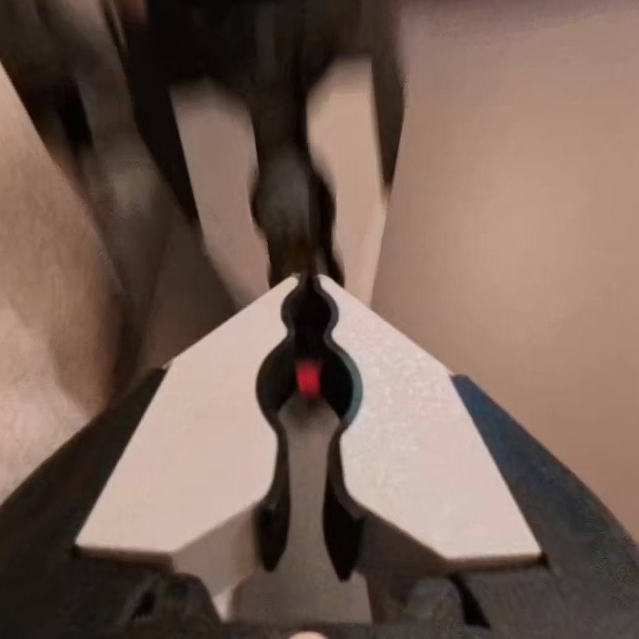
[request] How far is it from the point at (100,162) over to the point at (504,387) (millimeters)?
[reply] 291 mm
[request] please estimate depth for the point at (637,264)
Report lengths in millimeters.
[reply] 216 mm
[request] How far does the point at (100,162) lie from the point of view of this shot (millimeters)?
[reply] 332 mm
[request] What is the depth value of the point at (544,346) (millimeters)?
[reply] 199 mm
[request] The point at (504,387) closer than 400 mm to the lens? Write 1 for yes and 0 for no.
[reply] 1
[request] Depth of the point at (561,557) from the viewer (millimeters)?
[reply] 64 mm
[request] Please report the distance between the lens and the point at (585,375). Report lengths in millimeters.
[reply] 190 mm
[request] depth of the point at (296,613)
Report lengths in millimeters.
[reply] 155 mm
